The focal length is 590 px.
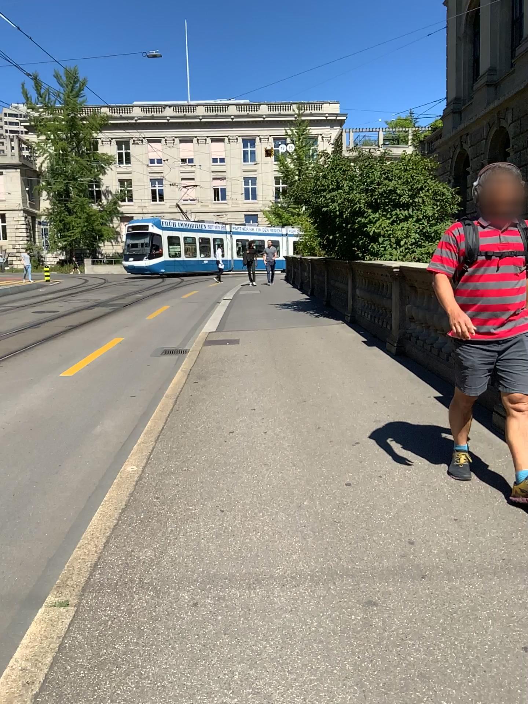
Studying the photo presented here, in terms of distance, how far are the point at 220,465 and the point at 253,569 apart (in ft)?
4.07

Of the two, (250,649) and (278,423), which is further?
(278,423)

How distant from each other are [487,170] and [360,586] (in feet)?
6.62

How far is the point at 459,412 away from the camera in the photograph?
372 centimetres

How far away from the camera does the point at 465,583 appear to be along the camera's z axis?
7.54 ft

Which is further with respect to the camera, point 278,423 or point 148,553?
point 278,423

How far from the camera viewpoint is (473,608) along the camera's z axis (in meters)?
2.15

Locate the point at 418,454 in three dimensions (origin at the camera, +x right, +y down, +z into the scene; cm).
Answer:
(98, 66, 375)

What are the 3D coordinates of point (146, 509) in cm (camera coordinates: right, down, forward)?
(-63, 84, 310)

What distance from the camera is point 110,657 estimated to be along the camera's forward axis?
1.99 meters

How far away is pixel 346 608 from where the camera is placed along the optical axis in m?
2.18

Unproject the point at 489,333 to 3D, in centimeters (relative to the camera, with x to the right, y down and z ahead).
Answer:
(116, -9, 302)

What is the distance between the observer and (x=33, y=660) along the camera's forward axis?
199 centimetres

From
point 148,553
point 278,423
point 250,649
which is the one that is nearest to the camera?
point 250,649

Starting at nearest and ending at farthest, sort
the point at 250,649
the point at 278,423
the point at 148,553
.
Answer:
the point at 250,649, the point at 148,553, the point at 278,423

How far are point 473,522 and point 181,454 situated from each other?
1893 millimetres

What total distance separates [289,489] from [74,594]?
1.28 metres

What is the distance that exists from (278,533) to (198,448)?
1.32 metres

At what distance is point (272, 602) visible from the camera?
2.24m

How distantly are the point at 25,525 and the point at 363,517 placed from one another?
180cm

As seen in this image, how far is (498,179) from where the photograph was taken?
2840mm

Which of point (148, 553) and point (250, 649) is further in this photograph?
point (148, 553)

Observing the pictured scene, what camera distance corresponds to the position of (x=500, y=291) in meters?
2.92
